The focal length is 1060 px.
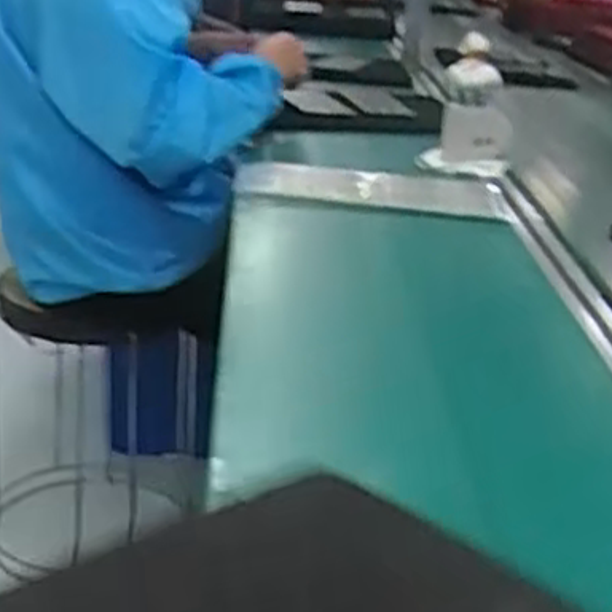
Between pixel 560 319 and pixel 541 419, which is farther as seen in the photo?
pixel 541 419

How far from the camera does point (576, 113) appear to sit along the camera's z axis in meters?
1.623

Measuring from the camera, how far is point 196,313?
1530 millimetres

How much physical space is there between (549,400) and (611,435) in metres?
0.102

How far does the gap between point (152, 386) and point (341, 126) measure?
0.542 meters

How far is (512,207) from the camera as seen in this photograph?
1.178 meters

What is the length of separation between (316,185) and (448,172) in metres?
0.147

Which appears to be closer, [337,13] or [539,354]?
[539,354]

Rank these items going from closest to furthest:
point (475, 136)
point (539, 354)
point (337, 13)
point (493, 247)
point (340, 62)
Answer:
1. point (475, 136)
2. point (493, 247)
3. point (539, 354)
4. point (340, 62)
5. point (337, 13)

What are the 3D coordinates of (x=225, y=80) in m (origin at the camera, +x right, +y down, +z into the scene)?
(-0.088, -0.248, 1.212)

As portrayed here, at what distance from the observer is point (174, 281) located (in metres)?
1.442

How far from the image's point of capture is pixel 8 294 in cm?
155.9

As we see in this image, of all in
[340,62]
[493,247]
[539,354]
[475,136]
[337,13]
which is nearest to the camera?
[475,136]

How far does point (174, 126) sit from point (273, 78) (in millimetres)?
118

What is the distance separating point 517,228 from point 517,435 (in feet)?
1.544

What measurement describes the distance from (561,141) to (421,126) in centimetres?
42.2

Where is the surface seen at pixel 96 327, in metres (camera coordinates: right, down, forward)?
(-0.301, 0.032, 1.552)

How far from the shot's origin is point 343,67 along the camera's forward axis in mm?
1616

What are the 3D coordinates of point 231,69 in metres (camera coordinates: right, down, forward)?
(-0.082, -0.262, 1.219)

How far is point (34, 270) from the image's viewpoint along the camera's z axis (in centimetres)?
149.3

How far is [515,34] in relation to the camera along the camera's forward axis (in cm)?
196.9

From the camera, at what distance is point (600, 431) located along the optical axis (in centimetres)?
147.0

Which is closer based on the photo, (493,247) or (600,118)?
(493,247)
